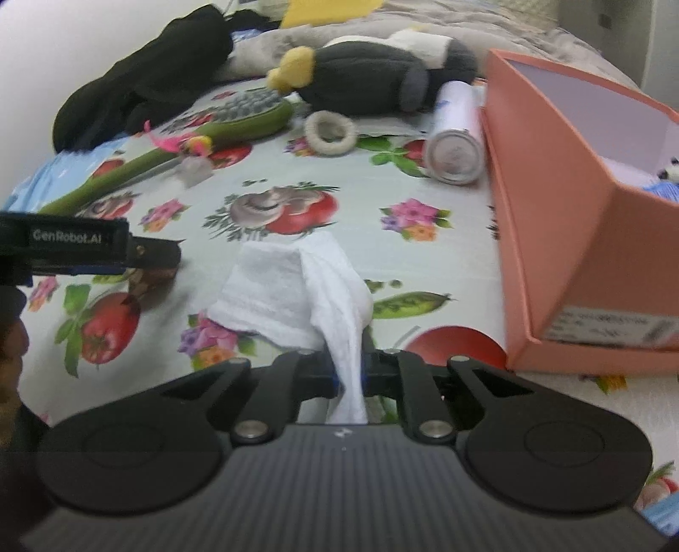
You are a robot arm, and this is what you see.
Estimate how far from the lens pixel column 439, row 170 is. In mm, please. About 287mm.
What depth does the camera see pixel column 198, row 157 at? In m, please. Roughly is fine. Depth: 0.33m.
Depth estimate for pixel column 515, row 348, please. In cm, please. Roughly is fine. Its depth is about 15cm.
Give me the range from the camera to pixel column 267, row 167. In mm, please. The depth is 339mm.
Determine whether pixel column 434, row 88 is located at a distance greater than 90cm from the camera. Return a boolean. false
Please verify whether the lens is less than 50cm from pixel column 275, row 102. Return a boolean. true
